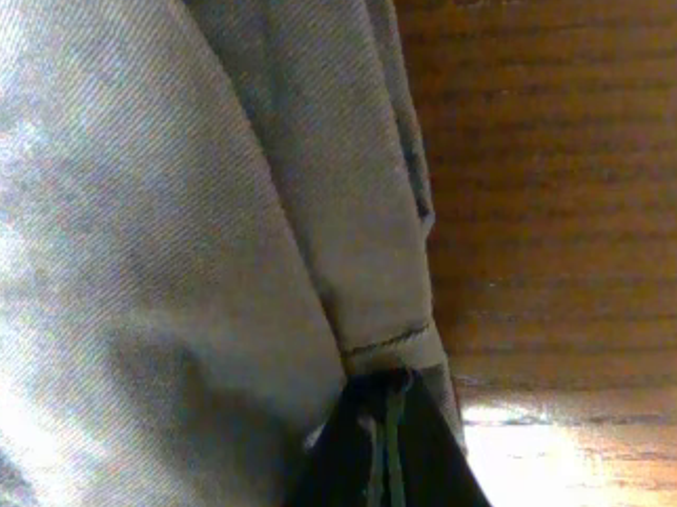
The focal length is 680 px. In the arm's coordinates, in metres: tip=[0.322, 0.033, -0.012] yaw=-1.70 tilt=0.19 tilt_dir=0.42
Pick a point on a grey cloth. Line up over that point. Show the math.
Grey cloth: at (74, 198)
Going straight down, the gripper lands at: (383, 420)
Error right in the picture ≈ -0.041 m
Error up in the picture ≈ 0.031 m
Picture right, in the arm's axes = (cos(yaw), sin(yaw)) = (cos(-1.70), sin(-1.70)) = (-0.129, -0.992)
Picture up, in the arm's axes = (-sin(yaw), cos(yaw)) = (0.992, -0.129)
Move = error right × picture right + error up × picture up = -0.041 × (-0.129, -0.992) + 0.031 × (0.992, -0.129) = (0.036, 0.037) m
New position = tip + move = (0.322, 0.033) + (0.036, 0.037) = (0.358, 0.070) m
Distance to move = √(0.036² + 0.037²) = 0.052 m
Lined up already (within 0.02 m)? 0.052 ≥ 0.02, so no
